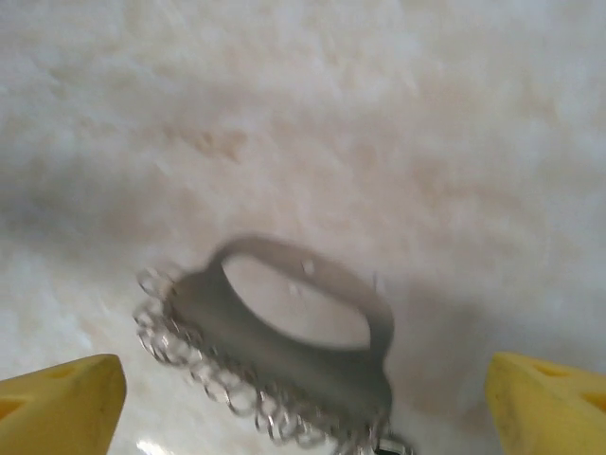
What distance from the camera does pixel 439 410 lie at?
180mm

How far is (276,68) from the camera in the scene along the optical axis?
302mm

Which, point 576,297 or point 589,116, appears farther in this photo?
point 589,116

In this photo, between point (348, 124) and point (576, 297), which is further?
point (348, 124)

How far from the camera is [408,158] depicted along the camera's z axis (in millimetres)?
241

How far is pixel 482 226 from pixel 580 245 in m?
0.05

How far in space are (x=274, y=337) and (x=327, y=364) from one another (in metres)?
0.03

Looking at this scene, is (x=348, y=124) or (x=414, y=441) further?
(x=348, y=124)

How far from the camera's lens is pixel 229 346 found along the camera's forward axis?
0.715 ft

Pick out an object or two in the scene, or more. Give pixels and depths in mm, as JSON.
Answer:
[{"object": "chainmail scrubber", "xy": [312, 365], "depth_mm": 203}]

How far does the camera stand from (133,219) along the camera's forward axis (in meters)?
0.27

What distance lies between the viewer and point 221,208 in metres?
0.26

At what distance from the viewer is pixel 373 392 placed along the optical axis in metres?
0.19

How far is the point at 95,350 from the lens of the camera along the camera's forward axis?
0.779 feet

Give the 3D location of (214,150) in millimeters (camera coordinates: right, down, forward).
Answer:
(-67, -62, 282)

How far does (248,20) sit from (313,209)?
8.20 inches

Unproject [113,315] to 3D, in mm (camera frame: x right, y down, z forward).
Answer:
(-126, 55, 245)

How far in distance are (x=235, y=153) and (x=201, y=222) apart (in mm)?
58
